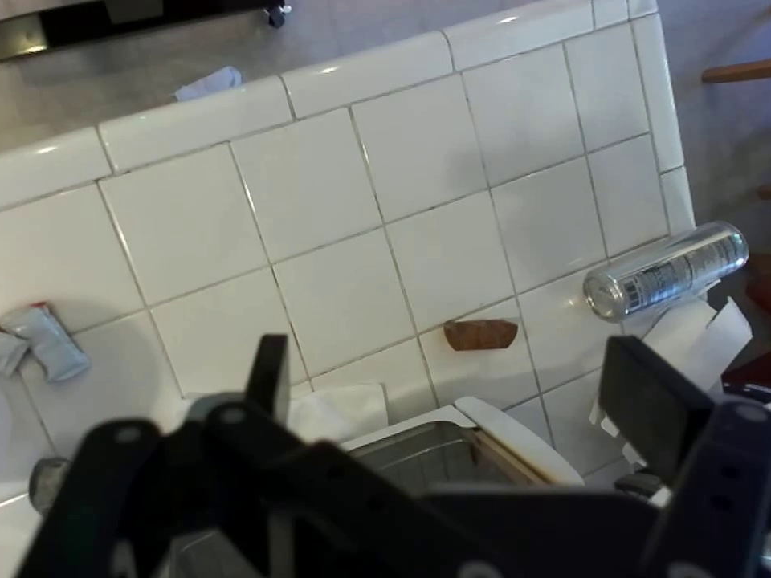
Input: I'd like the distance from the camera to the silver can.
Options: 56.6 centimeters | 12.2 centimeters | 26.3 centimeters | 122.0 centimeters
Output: 56.6 centimeters
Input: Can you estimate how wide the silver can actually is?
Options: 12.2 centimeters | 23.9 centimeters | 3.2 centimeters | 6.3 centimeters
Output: 6.3 centimeters
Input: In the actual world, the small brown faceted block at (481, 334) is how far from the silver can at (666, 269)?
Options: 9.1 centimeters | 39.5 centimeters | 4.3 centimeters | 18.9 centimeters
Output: 18.9 centimeters
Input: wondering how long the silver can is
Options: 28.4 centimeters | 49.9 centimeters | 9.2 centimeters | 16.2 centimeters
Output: 16.2 centimeters
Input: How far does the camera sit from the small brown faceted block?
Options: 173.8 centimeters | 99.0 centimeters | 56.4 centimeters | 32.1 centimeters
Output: 56.4 centimeters
